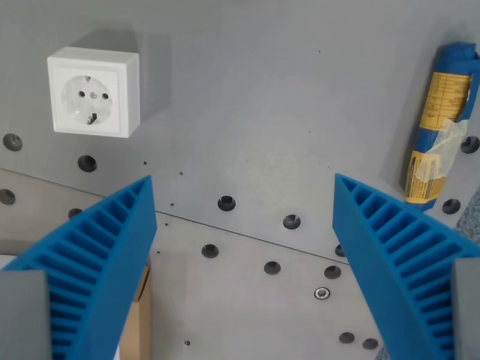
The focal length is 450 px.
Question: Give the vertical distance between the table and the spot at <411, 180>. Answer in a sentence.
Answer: Measured up from the table, the spot at <411, 180> is at 2.0 cm.

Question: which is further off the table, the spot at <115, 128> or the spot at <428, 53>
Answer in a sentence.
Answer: Of the spot at <115, 128> and the spot at <428, 53>, the spot at <115, 128> is higher.

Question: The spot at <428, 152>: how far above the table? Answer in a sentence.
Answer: Relative to the table, the height of the spot at <428, 152> is 2.3 cm.

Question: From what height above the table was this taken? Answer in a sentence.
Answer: The camera is 40.4 cm above the table.

